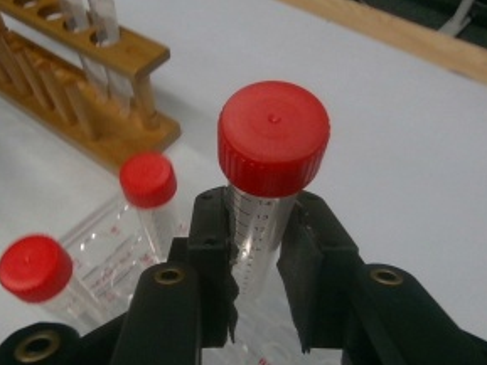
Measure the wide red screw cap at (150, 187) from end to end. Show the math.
Actual size: about 2.0 cm
Edge pixels: (140, 155), (156, 205)
Size in the image = sqrt((156 - 140)^2 + (205 - 155)^2) = 52 px
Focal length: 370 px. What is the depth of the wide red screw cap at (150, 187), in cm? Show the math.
Distance from the camera = focal length * actual size / size in the image = 370 * 2.0 / 52 = 14.2 cm
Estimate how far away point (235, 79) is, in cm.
36.4
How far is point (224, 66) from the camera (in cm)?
37.7
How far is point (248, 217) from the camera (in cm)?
7.8
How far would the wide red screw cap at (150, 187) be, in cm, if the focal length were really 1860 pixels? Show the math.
Distance from the camera = focal length * actual size / size in the image = 1860 * 2.0 / 52 = 71.5 cm
